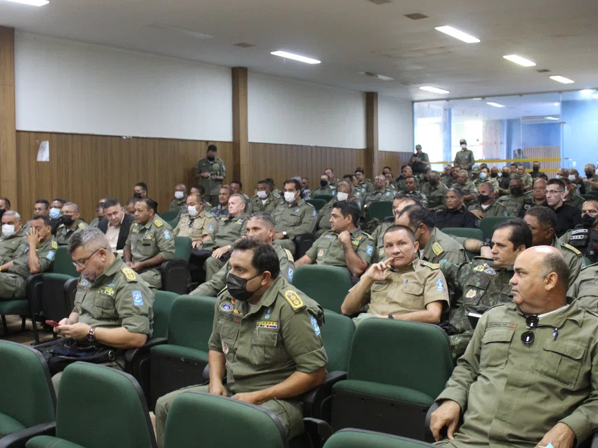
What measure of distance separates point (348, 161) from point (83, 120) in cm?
779

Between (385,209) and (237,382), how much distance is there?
673 cm

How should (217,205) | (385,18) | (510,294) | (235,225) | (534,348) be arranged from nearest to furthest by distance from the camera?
(534,348) < (510,294) < (235,225) < (385,18) < (217,205)

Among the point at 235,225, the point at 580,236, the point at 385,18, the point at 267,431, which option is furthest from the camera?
the point at 385,18

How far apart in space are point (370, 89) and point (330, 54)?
16.6 ft

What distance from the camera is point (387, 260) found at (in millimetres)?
3332

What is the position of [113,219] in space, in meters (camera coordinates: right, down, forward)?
(-2.01, -0.05, 6.69)

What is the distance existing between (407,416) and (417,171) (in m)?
13.7

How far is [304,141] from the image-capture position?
14703 millimetres

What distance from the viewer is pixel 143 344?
10.8ft

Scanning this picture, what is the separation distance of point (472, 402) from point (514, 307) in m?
0.39

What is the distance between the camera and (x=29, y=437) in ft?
7.38

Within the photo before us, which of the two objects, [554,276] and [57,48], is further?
[57,48]

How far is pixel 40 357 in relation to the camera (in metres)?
2.39

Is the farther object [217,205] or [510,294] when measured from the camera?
[217,205]

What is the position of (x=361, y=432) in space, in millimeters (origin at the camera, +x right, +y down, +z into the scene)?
(161, 535, 1569)

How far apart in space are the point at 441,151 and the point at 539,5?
10.2m

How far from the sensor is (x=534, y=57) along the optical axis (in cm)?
1152

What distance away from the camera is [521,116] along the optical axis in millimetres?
17631

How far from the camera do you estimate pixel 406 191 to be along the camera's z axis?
10977 millimetres

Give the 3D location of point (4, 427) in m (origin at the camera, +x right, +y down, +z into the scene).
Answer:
(-1.12, 0.78, 2.36)

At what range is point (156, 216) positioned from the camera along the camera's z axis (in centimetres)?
587

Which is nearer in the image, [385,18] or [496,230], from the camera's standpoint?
[496,230]
